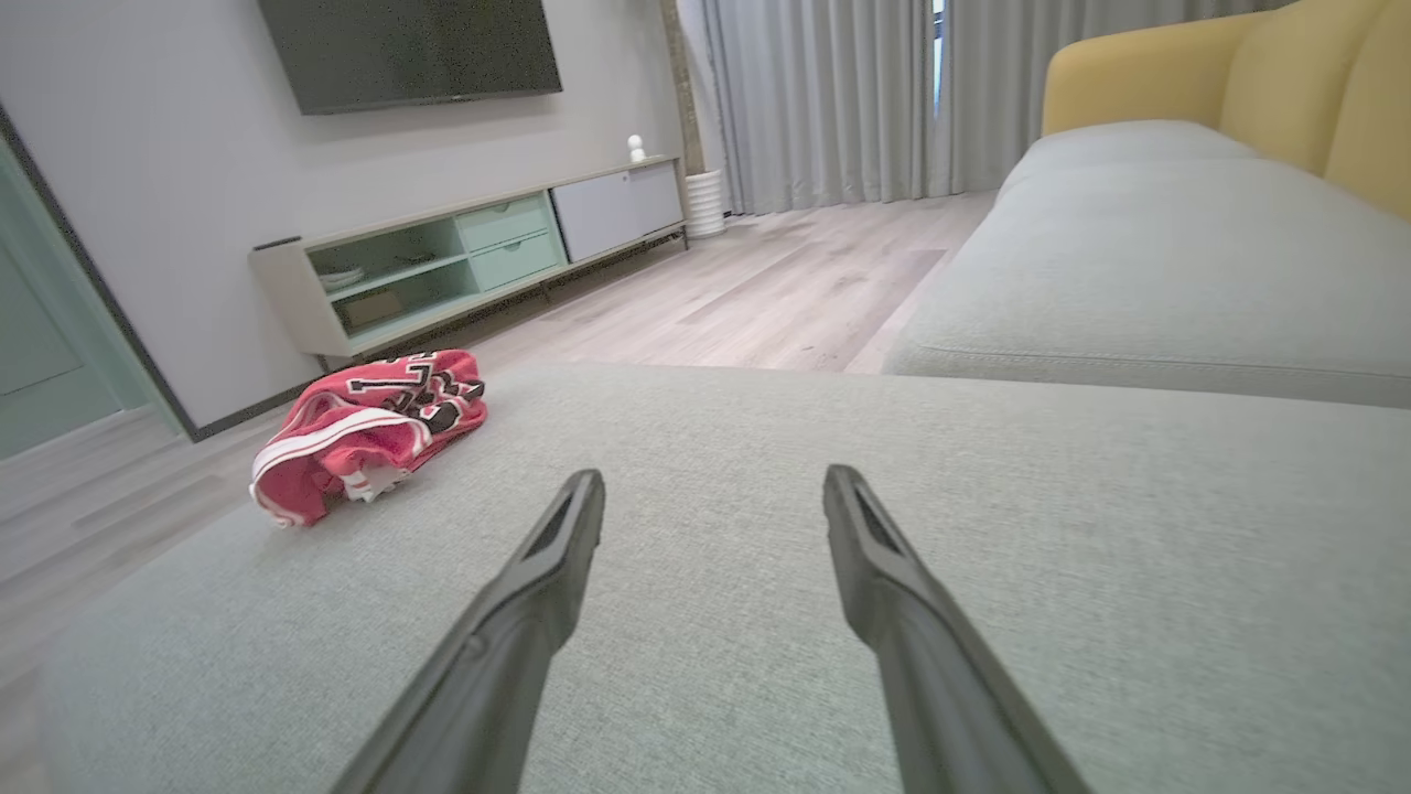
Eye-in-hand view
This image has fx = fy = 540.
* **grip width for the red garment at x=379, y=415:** 91 mm
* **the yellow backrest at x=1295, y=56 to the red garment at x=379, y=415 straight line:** 1978 mm
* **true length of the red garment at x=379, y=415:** 203 mm
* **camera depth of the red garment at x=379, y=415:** 372 mm
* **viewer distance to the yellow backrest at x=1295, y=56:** 1153 mm
